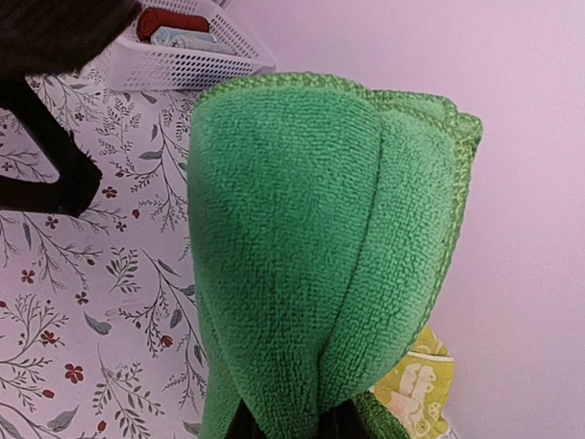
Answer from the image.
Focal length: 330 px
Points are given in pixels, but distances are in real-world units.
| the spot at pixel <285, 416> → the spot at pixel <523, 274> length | 46.4 cm. |
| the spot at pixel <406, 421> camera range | 36.6 cm. |
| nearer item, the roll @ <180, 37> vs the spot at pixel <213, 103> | The spot at pixel <213, 103>. |
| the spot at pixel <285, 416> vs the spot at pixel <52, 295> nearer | The spot at pixel <285, 416>. |
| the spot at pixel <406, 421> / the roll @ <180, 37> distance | 70.1 cm. |
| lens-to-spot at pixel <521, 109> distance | 35.4 cm. |
